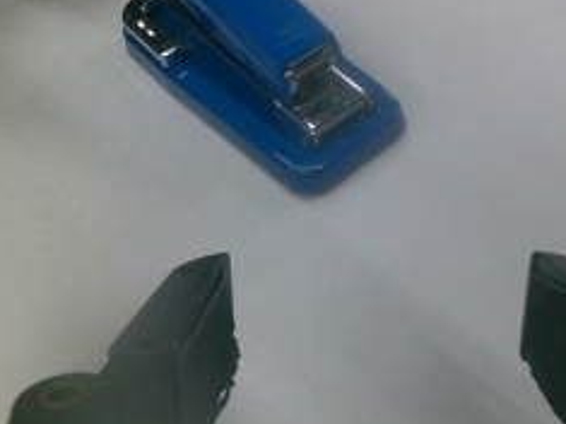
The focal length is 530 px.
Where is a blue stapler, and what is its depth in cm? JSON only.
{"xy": [225, 34], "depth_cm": 17.4}
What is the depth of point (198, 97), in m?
0.195
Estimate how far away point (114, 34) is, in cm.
24.0
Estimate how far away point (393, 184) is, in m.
0.174
